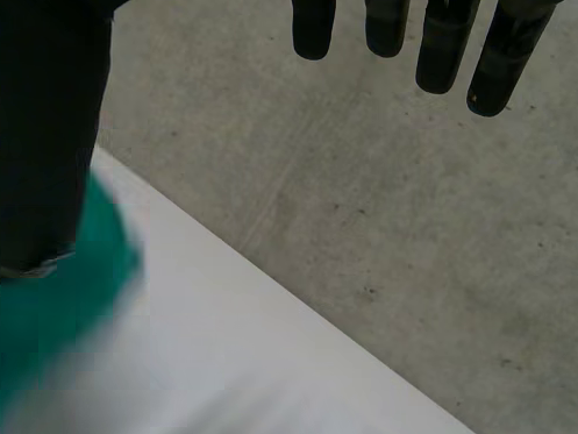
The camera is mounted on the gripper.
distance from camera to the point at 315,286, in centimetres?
70.8cm
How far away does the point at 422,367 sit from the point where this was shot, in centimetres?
65.3cm
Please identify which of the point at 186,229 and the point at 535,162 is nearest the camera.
the point at 535,162
